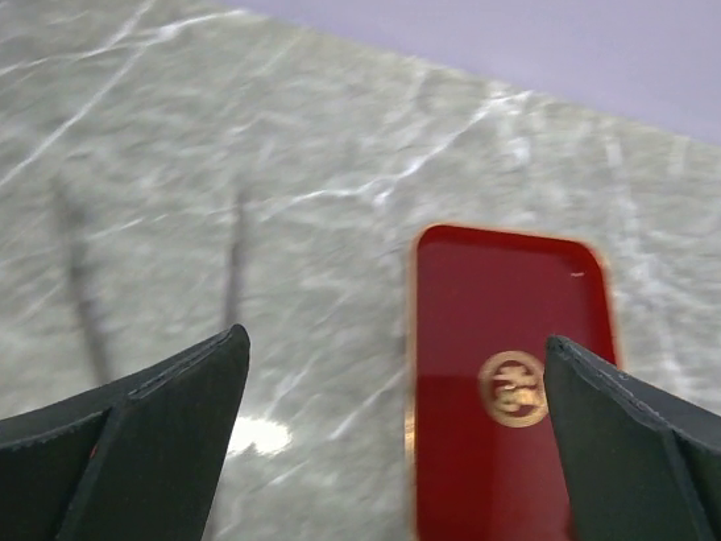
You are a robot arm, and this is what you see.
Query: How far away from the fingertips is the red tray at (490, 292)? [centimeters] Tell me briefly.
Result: roughly 26.3 centimeters
